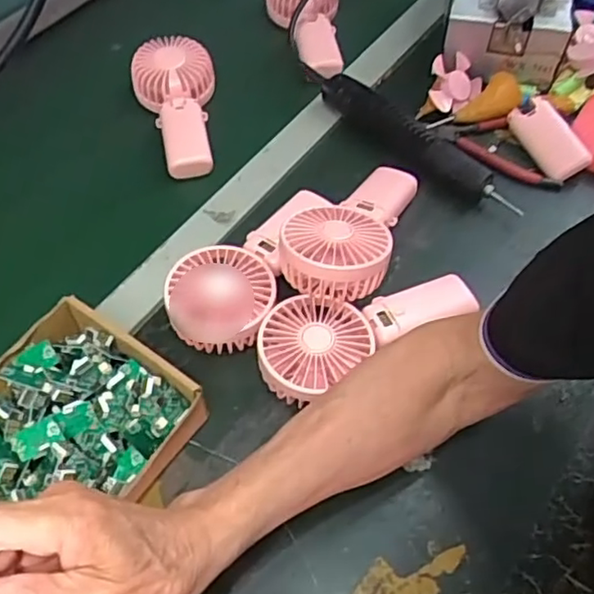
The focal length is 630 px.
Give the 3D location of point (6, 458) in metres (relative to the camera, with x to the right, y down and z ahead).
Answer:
(-0.192, 0.107, 0.416)

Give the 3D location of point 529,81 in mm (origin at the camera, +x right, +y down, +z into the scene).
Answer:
(242, -224, 656)

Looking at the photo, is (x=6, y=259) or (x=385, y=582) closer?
(x=385, y=582)

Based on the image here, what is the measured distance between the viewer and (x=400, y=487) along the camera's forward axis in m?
0.456

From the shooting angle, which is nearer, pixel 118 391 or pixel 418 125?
pixel 118 391

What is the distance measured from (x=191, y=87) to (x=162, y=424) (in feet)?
1.247

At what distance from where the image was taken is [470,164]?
0.584 meters

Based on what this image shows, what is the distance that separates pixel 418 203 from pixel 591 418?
25.1 centimetres

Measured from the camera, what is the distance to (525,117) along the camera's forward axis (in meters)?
0.628

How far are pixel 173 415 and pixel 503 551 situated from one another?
0.814 feet

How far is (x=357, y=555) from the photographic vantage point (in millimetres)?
433

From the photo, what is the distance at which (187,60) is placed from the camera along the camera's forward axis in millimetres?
660

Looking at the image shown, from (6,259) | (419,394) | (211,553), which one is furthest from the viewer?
(6,259)

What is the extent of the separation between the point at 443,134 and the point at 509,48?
0.113 metres

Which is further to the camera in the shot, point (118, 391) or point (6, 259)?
point (6, 259)

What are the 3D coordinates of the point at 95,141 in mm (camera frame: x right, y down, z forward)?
(-260, -201, 813)

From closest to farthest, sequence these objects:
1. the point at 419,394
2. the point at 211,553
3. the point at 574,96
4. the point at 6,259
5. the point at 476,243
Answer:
1. the point at 211,553
2. the point at 419,394
3. the point at 476,243
4. the point at 574,96
5. the point at 6,259

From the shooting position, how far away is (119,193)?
2.837 ft

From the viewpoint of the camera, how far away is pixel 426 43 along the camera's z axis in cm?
73.1

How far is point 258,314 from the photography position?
484 millimetres

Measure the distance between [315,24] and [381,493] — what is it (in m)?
0.519

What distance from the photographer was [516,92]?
64.4 cm

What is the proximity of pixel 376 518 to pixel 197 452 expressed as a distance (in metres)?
0.139
